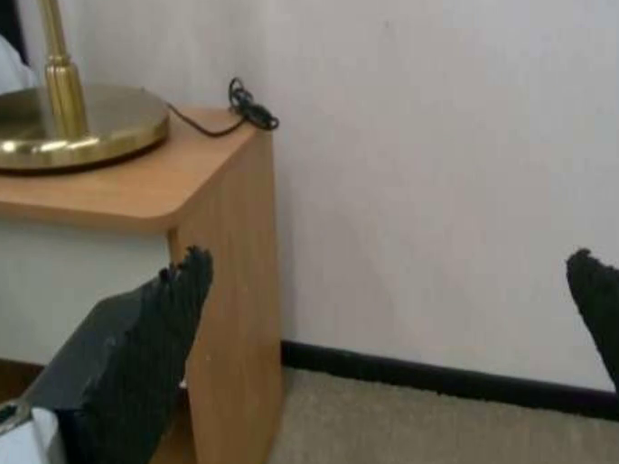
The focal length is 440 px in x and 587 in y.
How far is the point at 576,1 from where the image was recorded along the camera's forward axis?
0.605 m

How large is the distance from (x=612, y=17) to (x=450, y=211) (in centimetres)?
31.7

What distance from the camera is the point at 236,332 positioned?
58.7 cm

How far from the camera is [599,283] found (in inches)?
4.04

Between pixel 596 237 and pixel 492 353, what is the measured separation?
0.246 m

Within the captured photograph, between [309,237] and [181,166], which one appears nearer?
[181,166]

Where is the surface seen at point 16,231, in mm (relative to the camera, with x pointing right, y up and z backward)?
(-284, -1, -460)

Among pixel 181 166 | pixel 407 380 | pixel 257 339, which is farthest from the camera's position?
pixel 407 380

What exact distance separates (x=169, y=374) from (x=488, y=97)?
680 mm

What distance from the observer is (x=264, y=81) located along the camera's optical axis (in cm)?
76.4

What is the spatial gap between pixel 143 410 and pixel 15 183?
46.0 centimetres

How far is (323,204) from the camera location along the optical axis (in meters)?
0.806

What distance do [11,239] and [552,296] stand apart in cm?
78.7

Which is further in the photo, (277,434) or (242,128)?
(277,434)

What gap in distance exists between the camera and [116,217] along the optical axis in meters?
0.421

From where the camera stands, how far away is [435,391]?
86.1cm

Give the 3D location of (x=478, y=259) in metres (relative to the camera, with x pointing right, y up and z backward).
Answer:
(0.305, -0.037, -0.760)

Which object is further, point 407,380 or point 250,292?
point 407,380

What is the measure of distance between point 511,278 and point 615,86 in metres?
0.283

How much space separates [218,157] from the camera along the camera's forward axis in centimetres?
53.6

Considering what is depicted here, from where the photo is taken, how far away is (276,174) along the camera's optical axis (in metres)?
0.809

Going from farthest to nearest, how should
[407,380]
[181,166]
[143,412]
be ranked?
[407,380], [181,166], [143,412]

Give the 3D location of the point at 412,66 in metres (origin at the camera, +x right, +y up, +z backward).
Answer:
(0.165, 0.197, -0.695)
